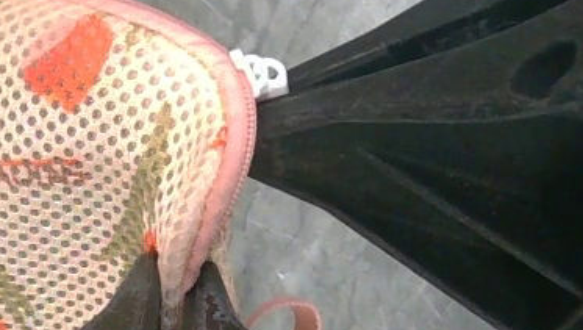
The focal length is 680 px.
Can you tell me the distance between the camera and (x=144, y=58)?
13.2 cm

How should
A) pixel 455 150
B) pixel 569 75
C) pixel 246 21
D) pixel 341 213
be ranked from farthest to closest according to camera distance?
pixel 246 21, pixel 341 213, pixel 455 150, pixel 569 75

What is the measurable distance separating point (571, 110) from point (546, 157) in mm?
26

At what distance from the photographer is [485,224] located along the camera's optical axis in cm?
12.1

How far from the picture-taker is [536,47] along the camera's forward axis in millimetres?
95

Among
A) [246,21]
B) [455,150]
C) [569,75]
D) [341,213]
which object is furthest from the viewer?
[246,21]

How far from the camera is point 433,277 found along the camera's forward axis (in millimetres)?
139

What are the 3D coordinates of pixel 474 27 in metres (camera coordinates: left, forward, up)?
(-0.029, 0.113, 0.022)

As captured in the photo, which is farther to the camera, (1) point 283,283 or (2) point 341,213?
(1) point 283,283

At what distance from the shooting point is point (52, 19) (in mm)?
137

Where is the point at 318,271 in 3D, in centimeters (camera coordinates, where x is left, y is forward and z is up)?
(-0.9, 26.2, -4.1)

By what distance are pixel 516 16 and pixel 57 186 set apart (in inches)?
3.69

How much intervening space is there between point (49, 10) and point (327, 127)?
6.4 centimetres

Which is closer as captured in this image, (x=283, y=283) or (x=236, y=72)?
(x=236, y=72)

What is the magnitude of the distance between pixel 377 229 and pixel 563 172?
0.040 m

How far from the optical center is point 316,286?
262 millimetres

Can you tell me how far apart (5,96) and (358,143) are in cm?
7.4

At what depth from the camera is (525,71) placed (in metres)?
0.095

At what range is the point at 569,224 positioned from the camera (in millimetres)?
119

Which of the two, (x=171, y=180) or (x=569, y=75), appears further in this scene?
(x=171, y=180)

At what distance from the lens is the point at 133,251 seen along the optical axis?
139 mm

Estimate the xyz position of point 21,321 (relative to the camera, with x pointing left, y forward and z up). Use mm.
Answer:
(63, 149, -36)
